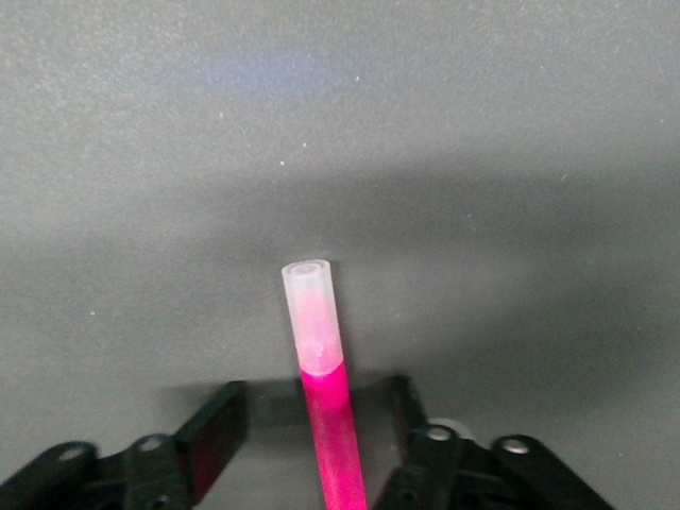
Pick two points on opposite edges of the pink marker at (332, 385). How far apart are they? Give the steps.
True size ~ 1.5 cm
Opposite edges: (305, 390), (347, 383)
Size in the image = sqrt((347 - 305)**2 + (390 - 383)**2) = 43 px
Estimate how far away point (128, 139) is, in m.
0.120
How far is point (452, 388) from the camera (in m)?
0.153
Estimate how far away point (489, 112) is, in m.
0.124
